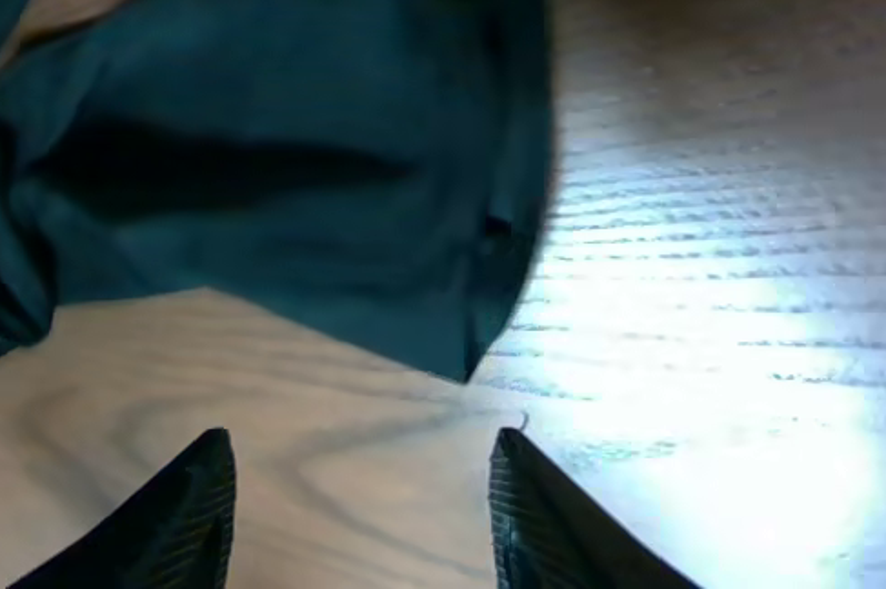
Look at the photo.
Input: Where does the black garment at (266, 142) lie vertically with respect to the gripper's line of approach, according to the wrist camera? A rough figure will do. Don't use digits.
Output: up three centimetres
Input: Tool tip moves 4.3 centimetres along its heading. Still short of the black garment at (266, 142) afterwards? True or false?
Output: true
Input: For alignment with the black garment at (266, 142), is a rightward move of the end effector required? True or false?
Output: false
